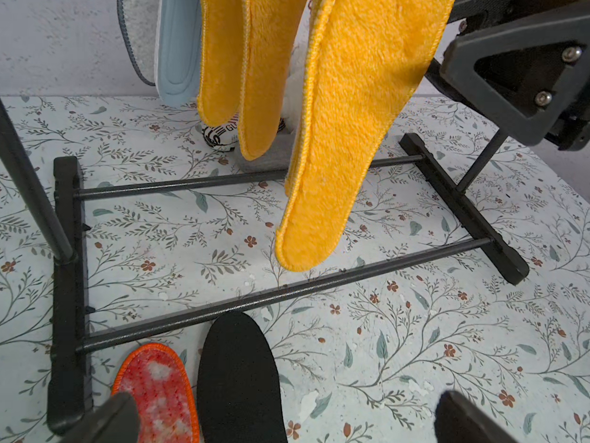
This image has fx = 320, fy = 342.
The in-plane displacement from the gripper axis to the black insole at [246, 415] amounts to 4cm to the left and 18cm down.
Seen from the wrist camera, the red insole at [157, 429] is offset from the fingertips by 4cm to the left.
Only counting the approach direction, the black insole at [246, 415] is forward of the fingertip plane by 12cm.
